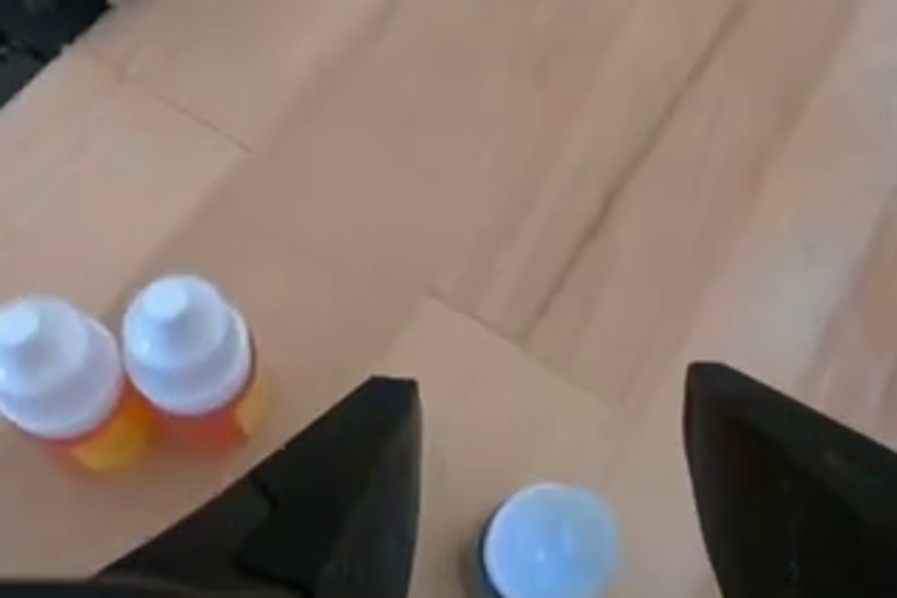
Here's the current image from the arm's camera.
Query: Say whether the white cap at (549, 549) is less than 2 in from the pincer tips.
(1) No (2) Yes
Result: 2
